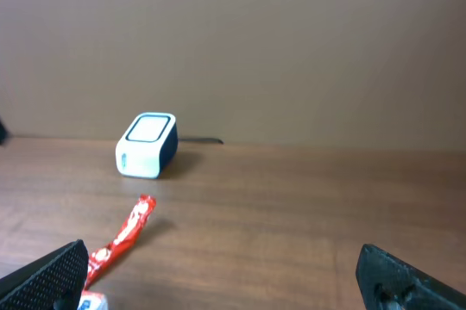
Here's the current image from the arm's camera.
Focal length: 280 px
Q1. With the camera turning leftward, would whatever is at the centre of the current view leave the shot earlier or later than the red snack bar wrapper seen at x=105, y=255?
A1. Earlier

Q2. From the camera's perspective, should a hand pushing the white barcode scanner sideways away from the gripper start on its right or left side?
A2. Right

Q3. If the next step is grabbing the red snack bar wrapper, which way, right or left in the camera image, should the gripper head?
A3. Left

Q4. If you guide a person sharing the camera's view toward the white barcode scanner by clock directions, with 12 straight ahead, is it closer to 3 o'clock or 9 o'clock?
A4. 9 o'clock

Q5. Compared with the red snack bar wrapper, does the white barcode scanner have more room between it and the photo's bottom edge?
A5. Yes

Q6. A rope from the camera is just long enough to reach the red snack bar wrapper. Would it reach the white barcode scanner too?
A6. No

